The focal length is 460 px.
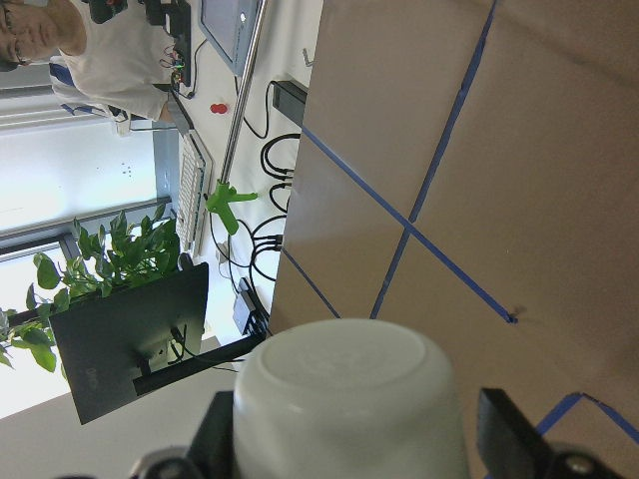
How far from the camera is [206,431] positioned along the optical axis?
12.3 centimetres

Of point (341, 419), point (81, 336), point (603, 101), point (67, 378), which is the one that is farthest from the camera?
point (67, 378)

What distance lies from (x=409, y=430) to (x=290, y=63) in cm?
75.5

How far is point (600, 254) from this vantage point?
0.376 m

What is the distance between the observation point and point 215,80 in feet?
3.448

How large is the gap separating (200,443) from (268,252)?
2.872 ft

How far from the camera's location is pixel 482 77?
0.421 meters

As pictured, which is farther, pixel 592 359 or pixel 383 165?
pixel 383 165

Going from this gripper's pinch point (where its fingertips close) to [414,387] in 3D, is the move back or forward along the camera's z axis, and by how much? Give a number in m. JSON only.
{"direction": "back", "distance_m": 0.031}

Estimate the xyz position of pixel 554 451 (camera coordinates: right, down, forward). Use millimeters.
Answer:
(56, 51, 111)

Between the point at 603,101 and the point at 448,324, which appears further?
the point at 448,324

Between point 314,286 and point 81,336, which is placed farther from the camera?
point 81,336

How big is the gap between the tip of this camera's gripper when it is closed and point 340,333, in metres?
0.027

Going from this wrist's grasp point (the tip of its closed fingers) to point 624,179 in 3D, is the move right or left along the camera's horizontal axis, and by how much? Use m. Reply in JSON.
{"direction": "right", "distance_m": 0.215}

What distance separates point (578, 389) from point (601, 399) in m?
0.021

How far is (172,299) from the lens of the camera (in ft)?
3.318

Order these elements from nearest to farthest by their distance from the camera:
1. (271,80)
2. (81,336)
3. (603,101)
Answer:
(603,101)
(271,80)
(81,336)

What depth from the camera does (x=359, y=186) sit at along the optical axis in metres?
0.608

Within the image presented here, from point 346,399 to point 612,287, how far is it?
0.342 m

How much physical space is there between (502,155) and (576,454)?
0.359 metres

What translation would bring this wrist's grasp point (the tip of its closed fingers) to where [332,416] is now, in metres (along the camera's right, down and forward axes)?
(-0.009, -0.012, -0.041)

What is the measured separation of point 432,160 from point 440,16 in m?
0.139

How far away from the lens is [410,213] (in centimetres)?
54.3

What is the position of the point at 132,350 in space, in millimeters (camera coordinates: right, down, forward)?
(-428, 252, 1050)

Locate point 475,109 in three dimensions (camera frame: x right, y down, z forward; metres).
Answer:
(0.145, -0.122, 0.436)

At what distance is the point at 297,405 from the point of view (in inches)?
4.75

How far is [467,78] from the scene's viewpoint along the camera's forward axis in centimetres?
43.4
